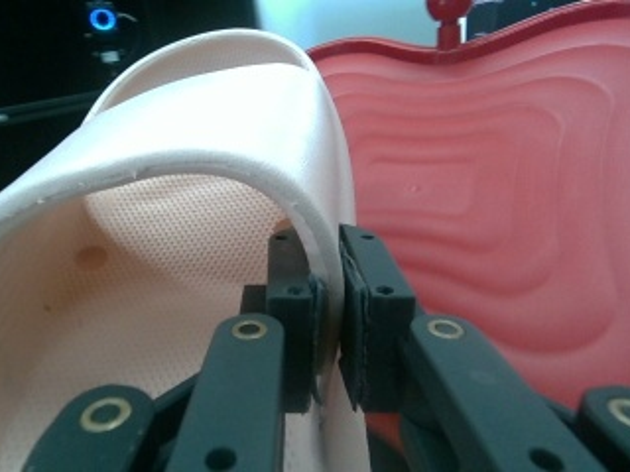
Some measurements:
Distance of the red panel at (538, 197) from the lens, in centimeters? 23.7 cm.
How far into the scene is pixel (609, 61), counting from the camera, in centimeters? 25.7 cm.
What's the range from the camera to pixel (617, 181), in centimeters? 22.3 cm.
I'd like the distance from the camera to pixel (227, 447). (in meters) 0.048 m.
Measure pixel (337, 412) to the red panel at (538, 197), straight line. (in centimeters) 19.2 cm.
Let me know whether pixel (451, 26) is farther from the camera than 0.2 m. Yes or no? Yes.
